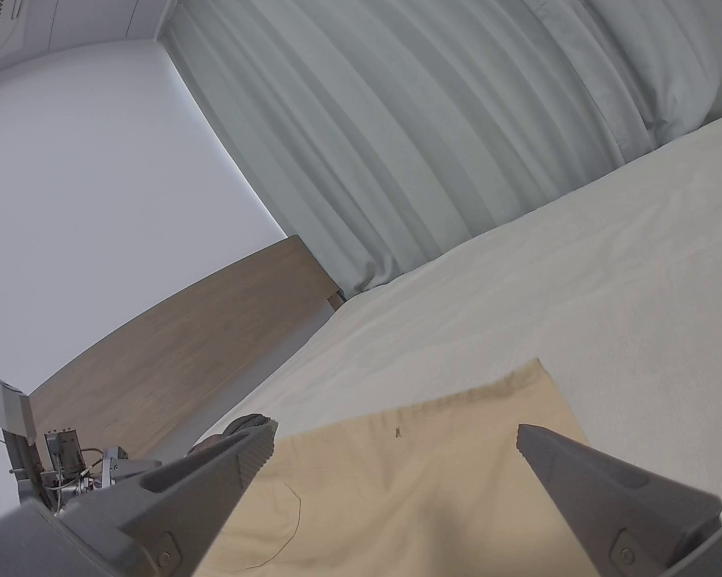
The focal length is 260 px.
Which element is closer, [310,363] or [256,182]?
[310,363]

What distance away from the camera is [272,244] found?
131.9 cm

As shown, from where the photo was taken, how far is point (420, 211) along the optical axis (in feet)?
3.346

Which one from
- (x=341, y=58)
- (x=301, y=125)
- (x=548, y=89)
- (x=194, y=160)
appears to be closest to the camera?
(x=548, y=89)

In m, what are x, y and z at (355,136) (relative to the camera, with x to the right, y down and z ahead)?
(-0.033, -0.638, 1.028)

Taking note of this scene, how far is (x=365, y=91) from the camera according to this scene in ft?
2.971

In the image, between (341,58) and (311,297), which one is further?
(311,297)

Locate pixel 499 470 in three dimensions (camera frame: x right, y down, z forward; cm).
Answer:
(9.5, 12.9, 14.6)

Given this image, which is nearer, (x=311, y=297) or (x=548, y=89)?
(x=548, y=89)

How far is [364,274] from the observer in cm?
129.6

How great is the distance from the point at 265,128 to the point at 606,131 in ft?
4.683

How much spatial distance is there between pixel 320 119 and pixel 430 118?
1.651 ft

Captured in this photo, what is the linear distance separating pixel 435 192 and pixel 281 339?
89.5 centimetres

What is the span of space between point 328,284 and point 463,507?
1.302m

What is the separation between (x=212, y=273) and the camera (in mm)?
1085

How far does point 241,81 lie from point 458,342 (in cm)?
162.5

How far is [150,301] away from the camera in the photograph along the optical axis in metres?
0.938

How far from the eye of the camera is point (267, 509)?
0.229 metres

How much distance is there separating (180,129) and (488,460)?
1.886m

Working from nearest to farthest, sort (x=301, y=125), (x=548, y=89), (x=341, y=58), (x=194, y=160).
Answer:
(x=548, y=89), (x=341, y=58), (x=301, y=125), (x=194, y=160)

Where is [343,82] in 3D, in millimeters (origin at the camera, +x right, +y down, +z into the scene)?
(-92, -831, 912)

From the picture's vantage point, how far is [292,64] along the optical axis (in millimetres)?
987

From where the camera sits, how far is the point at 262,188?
1331 mm
